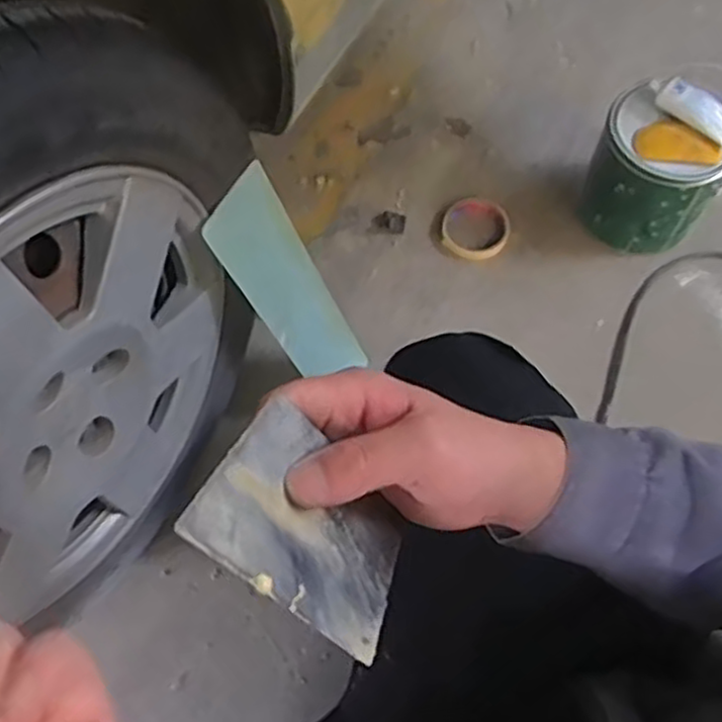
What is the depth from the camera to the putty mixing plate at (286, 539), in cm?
32.5
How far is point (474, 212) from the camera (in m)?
1.004
